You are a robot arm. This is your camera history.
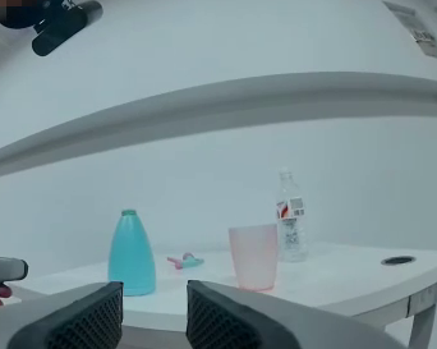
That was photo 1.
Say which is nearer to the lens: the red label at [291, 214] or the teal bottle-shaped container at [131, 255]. It's the teal bottle-shaped container.
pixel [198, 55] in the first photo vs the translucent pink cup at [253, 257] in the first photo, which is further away Pixel [198, 55] in the first photo is more distant.
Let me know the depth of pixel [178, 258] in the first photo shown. Close to 646 mm.
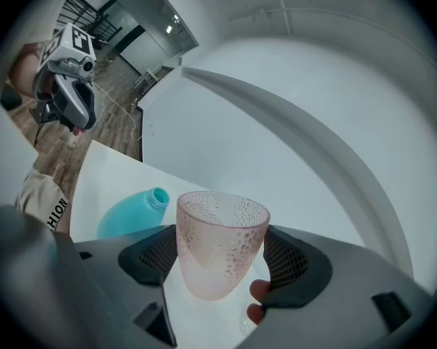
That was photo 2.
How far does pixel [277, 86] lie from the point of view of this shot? I'd estimate 587 mm.
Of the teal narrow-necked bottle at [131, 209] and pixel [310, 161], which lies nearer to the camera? The teal narrow-necked bottle at [131, 209] is the nearer one.
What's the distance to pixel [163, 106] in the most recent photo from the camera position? Roughly 1685 mm.
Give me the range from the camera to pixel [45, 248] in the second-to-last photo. 795 mm, roughly.
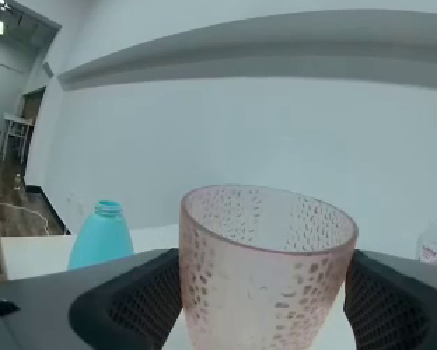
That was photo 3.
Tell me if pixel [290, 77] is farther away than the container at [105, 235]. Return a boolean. true
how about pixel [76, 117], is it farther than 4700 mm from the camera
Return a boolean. false
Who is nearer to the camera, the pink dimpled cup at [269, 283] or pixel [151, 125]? The pink dimpled cup at [269, 283] is closer.
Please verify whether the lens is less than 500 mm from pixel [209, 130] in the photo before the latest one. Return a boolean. false
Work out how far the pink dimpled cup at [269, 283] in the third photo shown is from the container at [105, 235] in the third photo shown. About 181 mm.
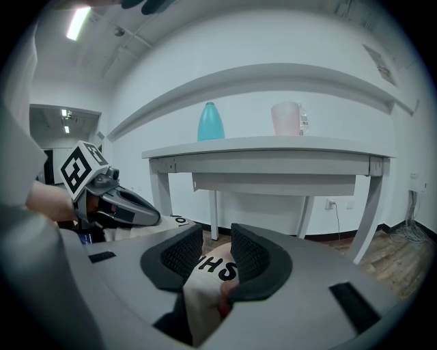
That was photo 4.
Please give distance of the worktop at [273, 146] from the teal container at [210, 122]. The distance is about 178 mm.
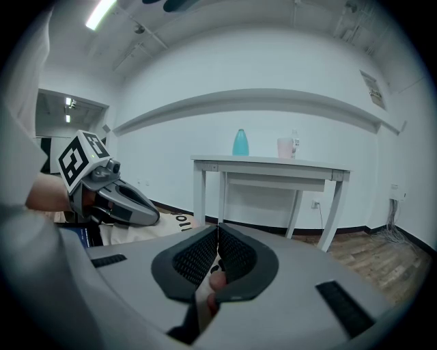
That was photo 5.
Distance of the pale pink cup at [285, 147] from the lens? Depth: 419 mm.
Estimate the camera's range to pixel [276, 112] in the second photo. Close to 695 mm.
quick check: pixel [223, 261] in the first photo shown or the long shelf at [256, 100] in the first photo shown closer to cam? Pixel [223, 261] in the first photo shown is closer.
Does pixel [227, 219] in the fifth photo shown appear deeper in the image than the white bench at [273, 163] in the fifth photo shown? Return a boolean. true
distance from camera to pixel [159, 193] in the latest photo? Roughly 1507 mm.
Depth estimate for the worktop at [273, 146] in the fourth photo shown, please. Its depth is about 175 mm.
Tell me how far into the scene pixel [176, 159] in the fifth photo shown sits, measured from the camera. Depth: 1341 mm.
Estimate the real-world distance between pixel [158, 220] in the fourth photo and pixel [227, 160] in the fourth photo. It comes to 195 mm.
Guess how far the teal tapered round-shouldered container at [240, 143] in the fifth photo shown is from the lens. Roughly 469 mm.
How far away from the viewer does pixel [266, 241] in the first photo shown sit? 273 mm, roughly.
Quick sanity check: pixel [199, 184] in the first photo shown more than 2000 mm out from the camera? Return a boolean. false
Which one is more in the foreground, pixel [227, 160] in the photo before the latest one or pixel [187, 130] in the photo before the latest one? It's pixel [227, 160] in the photo before the latest one.
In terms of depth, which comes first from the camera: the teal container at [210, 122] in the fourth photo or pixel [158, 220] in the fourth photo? Pixel [158, 220] in the fourth photo, I think.
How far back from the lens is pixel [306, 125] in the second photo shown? Close to 511 mm.
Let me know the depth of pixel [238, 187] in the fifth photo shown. Maybe 1092 mm.
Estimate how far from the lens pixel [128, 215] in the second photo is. Around 105 mm.
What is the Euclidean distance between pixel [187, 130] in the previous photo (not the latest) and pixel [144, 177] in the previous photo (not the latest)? ~1002 mm
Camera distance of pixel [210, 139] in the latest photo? It's 1154 mm away.
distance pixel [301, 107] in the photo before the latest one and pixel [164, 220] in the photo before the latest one It's about 645 mm.
